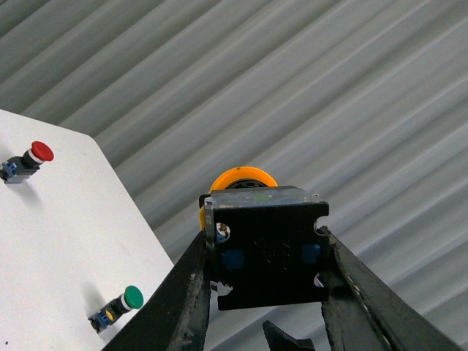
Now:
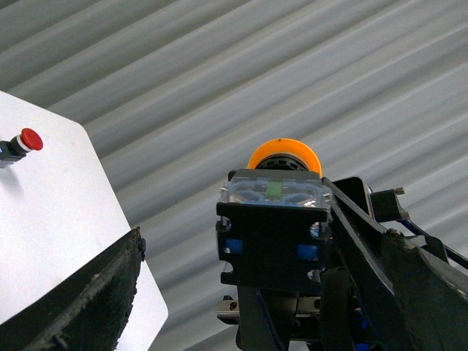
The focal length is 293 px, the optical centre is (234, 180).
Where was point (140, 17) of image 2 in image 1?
[132, 23]
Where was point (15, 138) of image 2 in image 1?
[27, 152]
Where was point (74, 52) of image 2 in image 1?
[74, 68]
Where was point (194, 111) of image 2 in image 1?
[198, 107]
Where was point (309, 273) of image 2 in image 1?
moved
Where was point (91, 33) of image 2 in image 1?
[88, 47]
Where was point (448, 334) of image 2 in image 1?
on the gripper
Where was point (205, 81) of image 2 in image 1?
[204, 76]
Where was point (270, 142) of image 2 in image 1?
moved
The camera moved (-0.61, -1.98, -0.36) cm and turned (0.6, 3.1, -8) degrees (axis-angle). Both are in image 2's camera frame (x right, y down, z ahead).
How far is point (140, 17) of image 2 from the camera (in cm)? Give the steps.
Same point in image 1: (132, 23)
Lens distortion: small
With the camera's turn undone = (132, 23) rotated by (-0.6, -3.1, 8) degrees = (138, 10)
Parallax in y = 10 - 17 = -7 px, too small to triangulate
Estimated depth: about 97.6 cm
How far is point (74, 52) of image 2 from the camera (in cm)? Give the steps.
Same point in image 1: (74, 68)
Lens distortion: small
With the camera's turn undone = (74, 68) rotated by (-0.6, -3.1, 8) degrees = (71, 45)
Parallax in y = 45 - 52 = -7 px, too small to triangulate
Estimated depth: about 96.8 cm
